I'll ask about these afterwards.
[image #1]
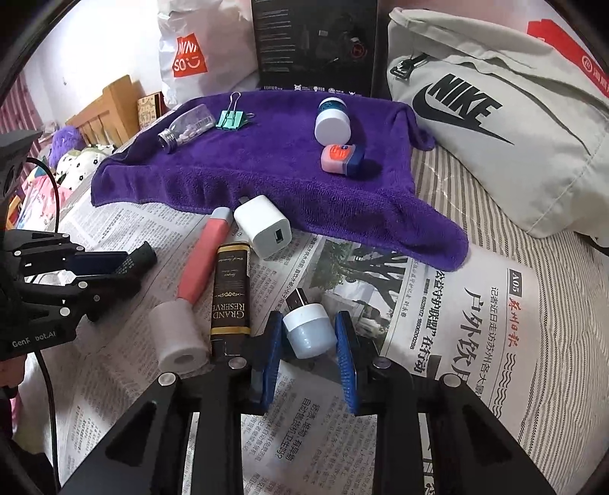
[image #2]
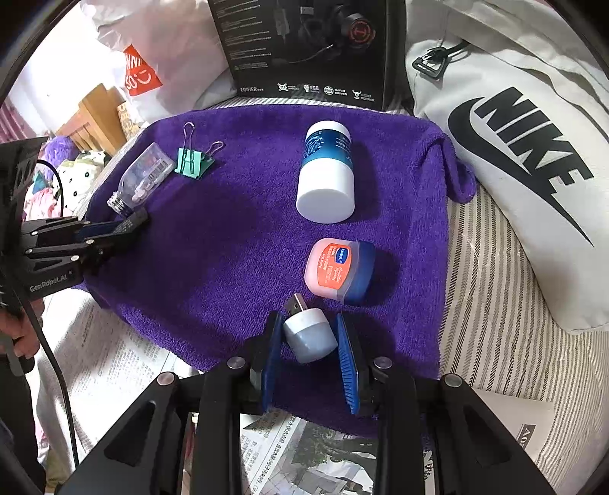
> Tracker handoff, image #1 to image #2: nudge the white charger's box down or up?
down
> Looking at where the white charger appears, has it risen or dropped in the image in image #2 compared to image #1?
dropped
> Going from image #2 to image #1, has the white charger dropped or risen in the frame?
risen
